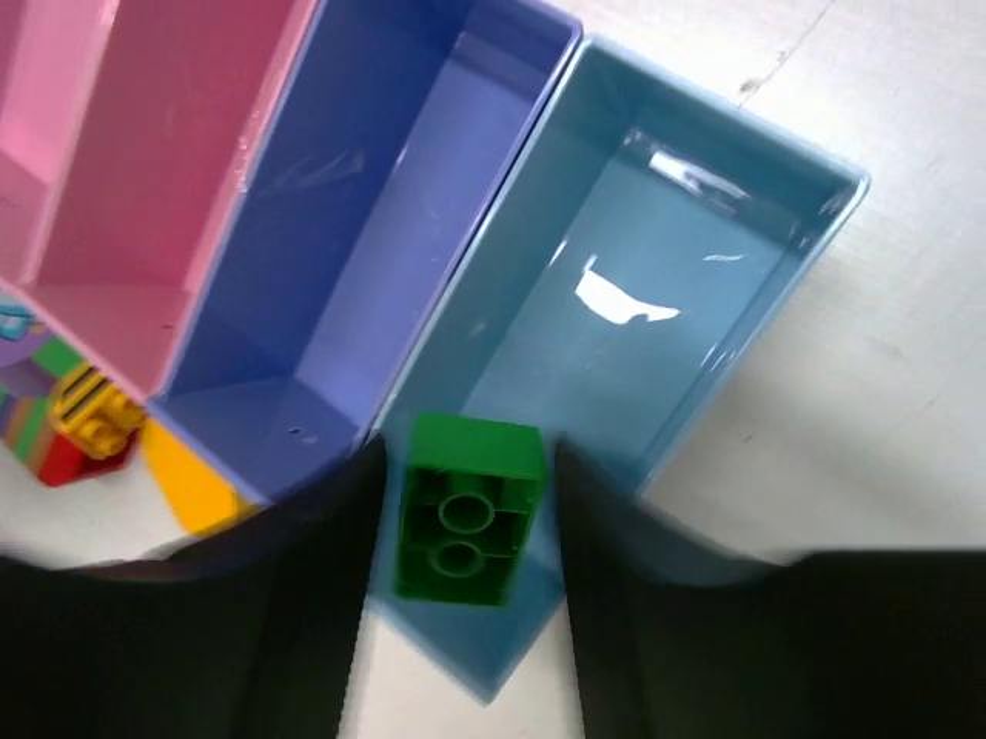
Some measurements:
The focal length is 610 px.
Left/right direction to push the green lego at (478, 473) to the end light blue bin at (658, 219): right.
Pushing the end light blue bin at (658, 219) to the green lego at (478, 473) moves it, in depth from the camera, closer
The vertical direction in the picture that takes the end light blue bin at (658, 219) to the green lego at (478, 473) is down.
